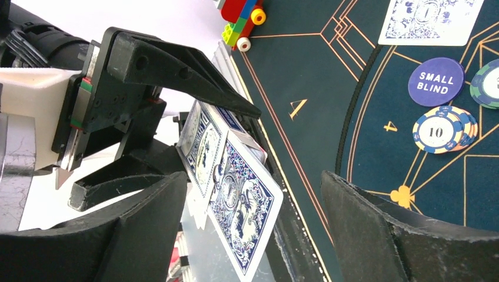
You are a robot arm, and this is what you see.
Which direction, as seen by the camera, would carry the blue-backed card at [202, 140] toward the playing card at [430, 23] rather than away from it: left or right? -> Right
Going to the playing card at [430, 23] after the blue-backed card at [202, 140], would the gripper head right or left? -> Right
